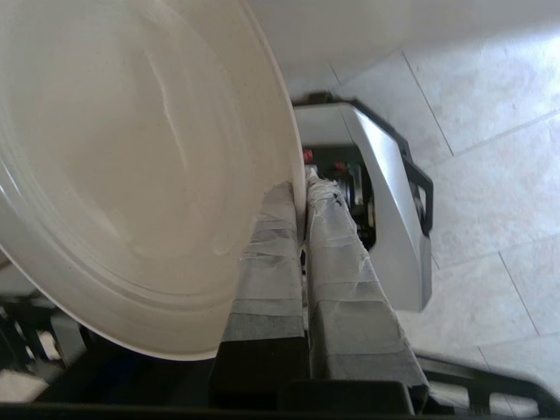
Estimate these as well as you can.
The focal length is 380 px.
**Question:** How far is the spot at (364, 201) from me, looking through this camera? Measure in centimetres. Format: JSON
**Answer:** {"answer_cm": 104.7}

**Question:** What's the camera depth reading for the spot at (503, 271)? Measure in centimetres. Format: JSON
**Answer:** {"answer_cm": 116.8}

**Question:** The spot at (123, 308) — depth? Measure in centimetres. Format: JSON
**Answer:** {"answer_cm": 20.5}

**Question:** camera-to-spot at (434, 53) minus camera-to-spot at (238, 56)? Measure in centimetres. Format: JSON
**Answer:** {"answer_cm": 82.0}

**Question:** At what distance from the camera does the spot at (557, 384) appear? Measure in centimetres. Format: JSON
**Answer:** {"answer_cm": 127.9}

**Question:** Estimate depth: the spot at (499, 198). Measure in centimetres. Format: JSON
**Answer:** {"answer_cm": 107.1}

